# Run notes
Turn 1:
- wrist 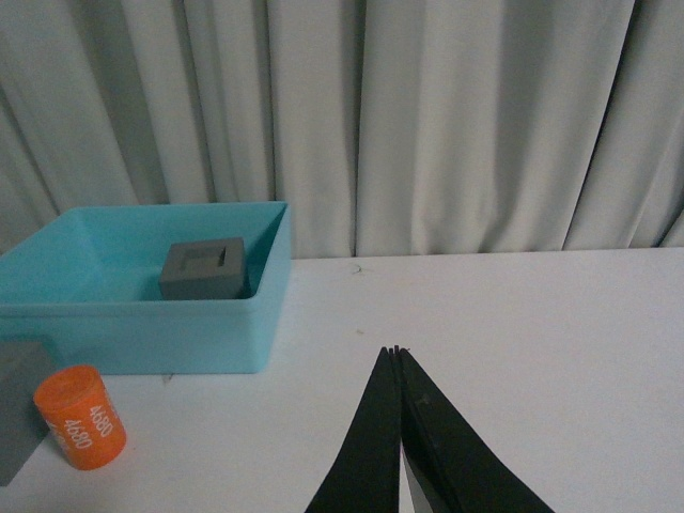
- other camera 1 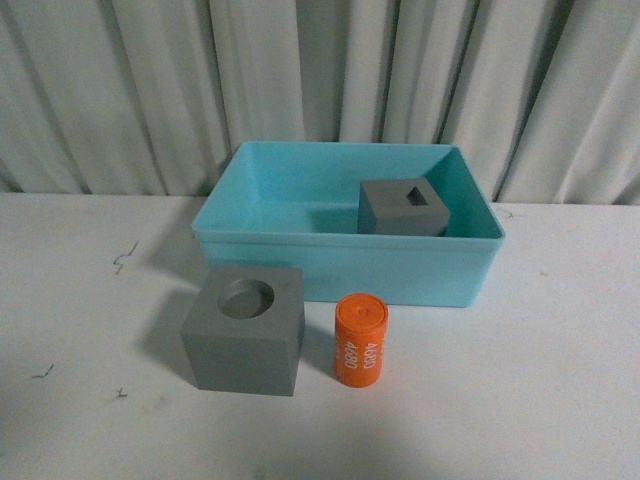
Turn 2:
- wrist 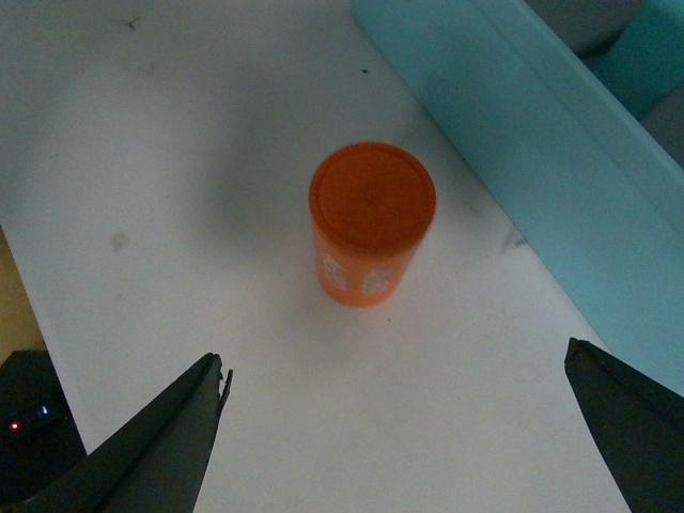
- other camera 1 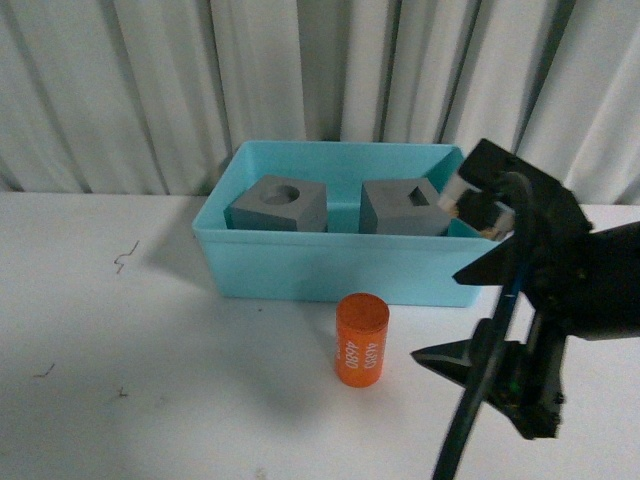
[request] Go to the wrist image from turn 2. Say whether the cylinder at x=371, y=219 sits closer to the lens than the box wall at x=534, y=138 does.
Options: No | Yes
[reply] Yes
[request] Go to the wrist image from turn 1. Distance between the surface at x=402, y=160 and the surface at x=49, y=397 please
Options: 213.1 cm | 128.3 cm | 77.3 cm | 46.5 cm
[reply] 46.5 cm
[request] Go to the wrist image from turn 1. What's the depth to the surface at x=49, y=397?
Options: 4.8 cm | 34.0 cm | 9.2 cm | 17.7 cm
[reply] 34.0 cm
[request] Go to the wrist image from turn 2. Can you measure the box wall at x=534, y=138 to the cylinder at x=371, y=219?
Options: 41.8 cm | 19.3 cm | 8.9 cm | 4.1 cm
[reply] 8.9 cm
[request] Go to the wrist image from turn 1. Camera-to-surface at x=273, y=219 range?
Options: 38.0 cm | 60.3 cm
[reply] 60.3 cm
